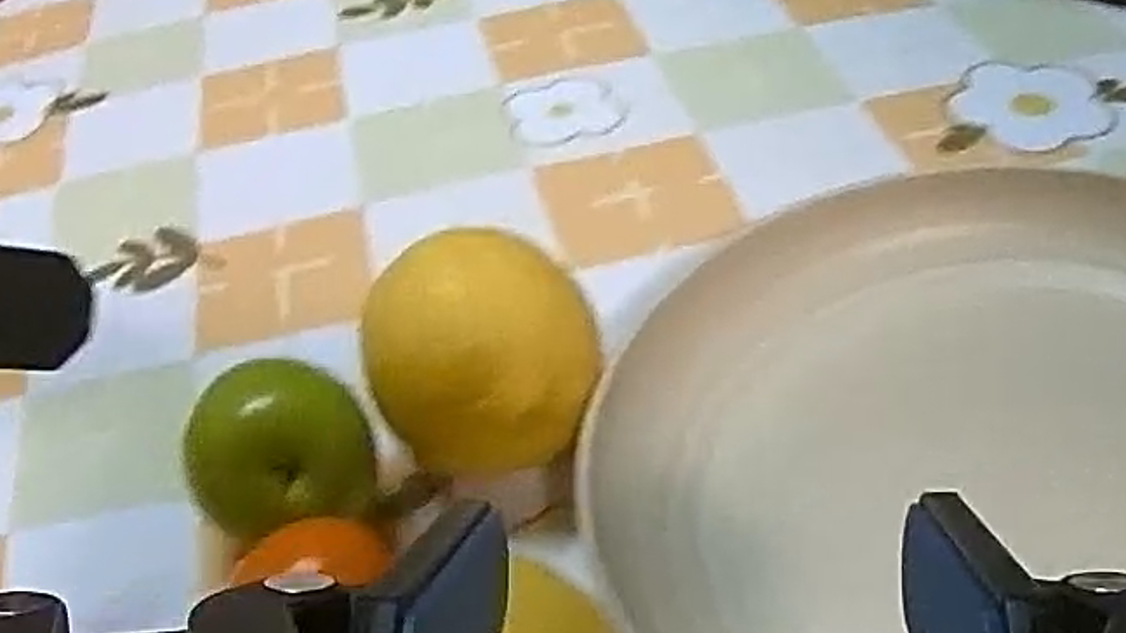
**Question:** width of the large yellow fruit near (478, 334)?
A: 11.1 cm B: 47.5 cm C: 5.4 cm D: 23.0 cm
**Answer:** C: 5.4 cm

**Question:** depth of the green apple
A: 67.1 cm B: 42.4 cm C: 26.7 cm D: 106.2 cm
**Answer:** C: 26.7 cm

**Question:** Tell me how far into the scene the large yellow fruit near (478, 334) sits, measured from the camera.
A: 27.6 cm B: 47.1 cm
**Answer:** A: 27.6 cm

